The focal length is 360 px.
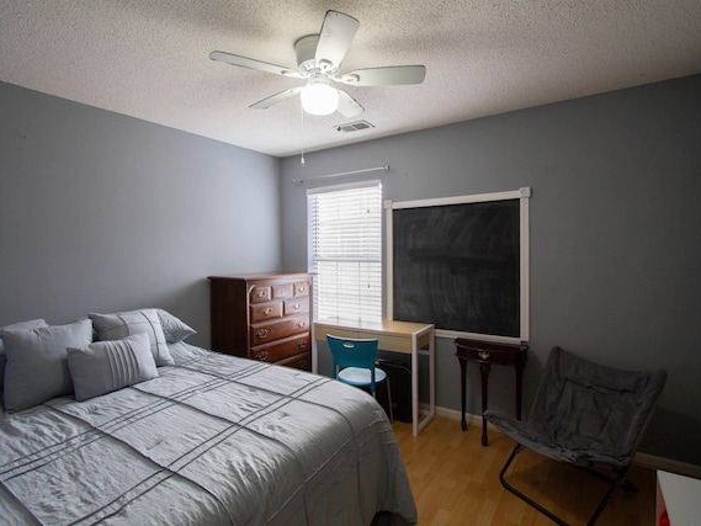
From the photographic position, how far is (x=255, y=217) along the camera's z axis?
3.93m

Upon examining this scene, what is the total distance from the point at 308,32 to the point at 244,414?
187 centimetres

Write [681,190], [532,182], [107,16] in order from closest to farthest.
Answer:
[107,16] → [681,190] → [532,182]

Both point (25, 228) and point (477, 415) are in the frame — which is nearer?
point (25, 228)

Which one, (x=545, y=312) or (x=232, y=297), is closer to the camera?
(x=545, y=312)

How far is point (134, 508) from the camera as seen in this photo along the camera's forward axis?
3.54 ft

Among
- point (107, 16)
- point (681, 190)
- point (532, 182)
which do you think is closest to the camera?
point (107, 16)

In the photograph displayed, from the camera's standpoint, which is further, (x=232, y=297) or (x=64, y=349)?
(x=232, y=297)

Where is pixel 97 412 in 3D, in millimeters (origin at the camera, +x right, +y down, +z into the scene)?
(-1195, 705, 1705)

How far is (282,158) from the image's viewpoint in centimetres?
419

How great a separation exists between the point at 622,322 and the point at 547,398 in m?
0.75

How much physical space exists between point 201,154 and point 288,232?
1231 millimetres

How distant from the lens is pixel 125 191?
113 inches

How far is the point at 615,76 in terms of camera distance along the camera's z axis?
2.29 meters

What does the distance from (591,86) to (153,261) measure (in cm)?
355

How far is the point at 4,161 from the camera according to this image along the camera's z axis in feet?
7.50

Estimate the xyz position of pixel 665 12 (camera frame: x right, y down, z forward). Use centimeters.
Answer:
(146, -116, 167)

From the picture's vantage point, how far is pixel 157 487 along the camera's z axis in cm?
117

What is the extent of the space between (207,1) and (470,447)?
10.3 feet

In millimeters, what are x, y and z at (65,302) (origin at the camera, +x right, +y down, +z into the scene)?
(-1999, 277, 2531)

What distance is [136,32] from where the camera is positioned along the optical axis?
5.89 feet

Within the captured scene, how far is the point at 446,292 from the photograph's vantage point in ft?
10.3

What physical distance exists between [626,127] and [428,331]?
6.73 ft
